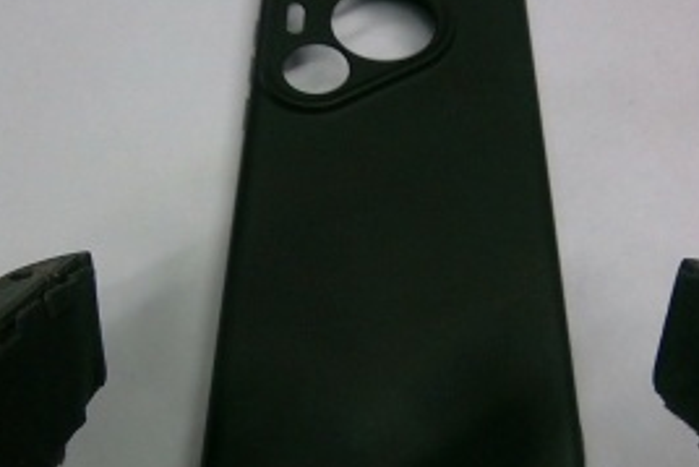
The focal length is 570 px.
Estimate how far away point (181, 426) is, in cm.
12.3
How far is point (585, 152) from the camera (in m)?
0.148
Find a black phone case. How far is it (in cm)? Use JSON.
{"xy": [392, 444], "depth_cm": 11.3}
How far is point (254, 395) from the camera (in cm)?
11.6
